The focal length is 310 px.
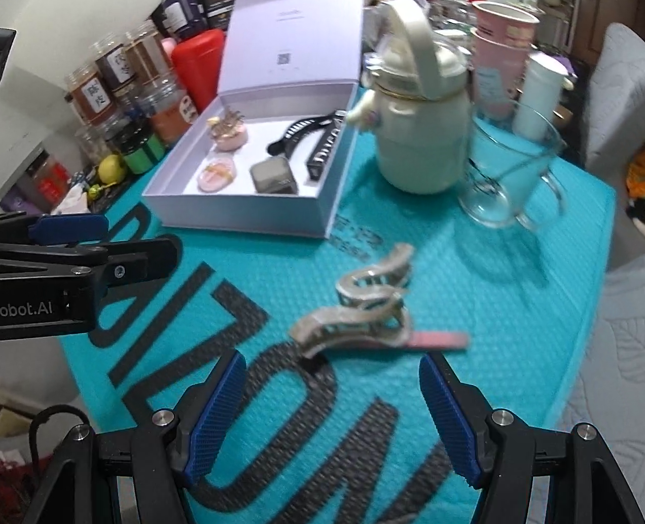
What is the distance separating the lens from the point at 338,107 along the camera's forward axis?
0.411 meters

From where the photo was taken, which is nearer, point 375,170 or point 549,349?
point 549,349

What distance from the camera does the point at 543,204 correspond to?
0.289 m

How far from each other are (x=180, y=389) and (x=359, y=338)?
0.572 ft

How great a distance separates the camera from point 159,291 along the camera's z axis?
31.6cm

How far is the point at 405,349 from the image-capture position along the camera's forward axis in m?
0.241

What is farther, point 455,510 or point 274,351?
point 274,351

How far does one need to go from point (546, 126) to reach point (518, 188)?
7.3 cm

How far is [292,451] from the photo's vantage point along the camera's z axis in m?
0.211

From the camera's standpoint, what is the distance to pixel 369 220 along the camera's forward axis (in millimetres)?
315

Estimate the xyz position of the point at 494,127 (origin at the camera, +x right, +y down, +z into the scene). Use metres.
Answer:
(0.165, -0.132, 0.249)

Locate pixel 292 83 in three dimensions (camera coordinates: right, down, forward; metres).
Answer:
(-0.044, -0.255, 0.393)

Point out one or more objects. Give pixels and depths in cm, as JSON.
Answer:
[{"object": "silver wavy hair clip", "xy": [365, 305], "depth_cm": 22.7}, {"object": "open lilac box", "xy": [237, 218], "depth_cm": 31.8}, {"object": "thin pink stick", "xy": [435, 339], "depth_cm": 22.9}]

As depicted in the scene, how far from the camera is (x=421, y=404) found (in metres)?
0.215

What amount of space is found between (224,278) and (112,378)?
173mm

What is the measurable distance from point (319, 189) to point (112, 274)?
0.198m

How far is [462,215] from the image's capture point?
300mm

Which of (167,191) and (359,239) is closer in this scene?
(359,239)
